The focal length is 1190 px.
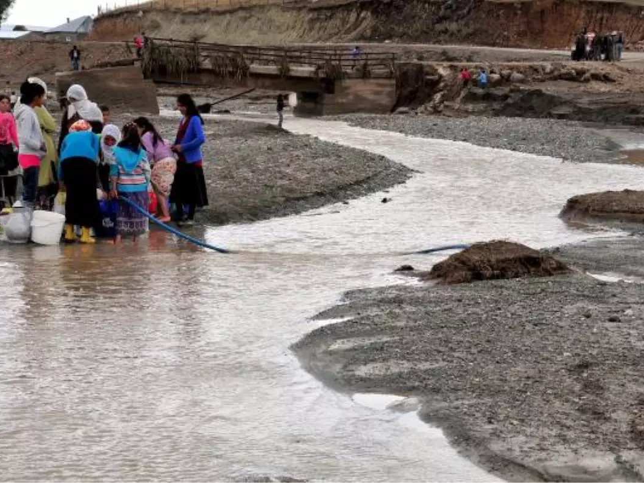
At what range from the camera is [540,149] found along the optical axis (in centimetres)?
2770

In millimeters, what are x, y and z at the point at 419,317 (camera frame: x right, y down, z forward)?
(750, 583, 9124)

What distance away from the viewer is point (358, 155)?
2279 centimetres

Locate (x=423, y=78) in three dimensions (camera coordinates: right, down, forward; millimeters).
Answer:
(3643, -5806, 42504)

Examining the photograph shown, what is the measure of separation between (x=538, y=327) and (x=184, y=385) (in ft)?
8.67

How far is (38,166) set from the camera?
43.3ft

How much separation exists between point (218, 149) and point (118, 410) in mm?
14414

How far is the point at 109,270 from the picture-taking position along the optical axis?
11638 mm

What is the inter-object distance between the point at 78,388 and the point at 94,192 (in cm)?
533

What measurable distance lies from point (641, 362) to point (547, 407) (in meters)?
1.14

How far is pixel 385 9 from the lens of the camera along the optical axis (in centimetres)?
6904

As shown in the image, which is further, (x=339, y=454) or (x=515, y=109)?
(x=515, y=109)

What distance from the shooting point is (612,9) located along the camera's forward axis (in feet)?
190

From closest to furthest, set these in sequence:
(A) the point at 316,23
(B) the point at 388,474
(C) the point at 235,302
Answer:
(B) the point at 388,474 < (C) the point at 235,302 < (A) the point at 316,23

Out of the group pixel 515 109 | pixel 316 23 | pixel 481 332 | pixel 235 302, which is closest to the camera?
pixel 481 332

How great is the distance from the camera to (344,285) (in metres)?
11.2

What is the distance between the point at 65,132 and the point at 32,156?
0.45 meters

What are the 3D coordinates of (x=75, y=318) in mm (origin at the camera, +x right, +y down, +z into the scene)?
(-1999, 620, 9615)

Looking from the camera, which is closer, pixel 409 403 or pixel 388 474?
pixel 388 474

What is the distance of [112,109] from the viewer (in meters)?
35.1

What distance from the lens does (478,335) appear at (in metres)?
8.46

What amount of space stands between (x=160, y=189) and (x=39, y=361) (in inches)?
231
